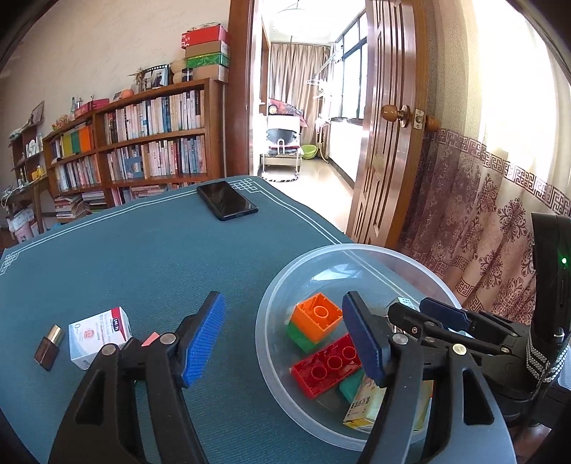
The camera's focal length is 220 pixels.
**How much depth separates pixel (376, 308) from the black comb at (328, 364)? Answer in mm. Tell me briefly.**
I don't see a black comb.

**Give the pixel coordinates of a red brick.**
(328, 363)

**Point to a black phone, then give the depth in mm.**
(226, 199), 418 mm

